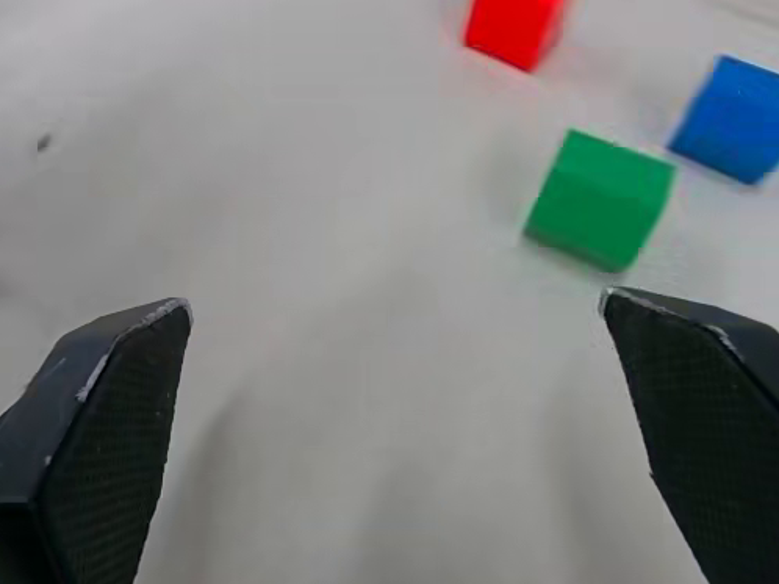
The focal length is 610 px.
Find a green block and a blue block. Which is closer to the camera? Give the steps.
Green block: pixel (604, 194), depth ≈ 16.1 cm
Blue block: pixel (750, 111), depth ≈ 18.8 cm
Compare the depths: 16.1 < 18.8
Closer to the camera: green block
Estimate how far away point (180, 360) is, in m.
0.10
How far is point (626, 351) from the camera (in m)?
0.10
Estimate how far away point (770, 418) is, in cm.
6.3
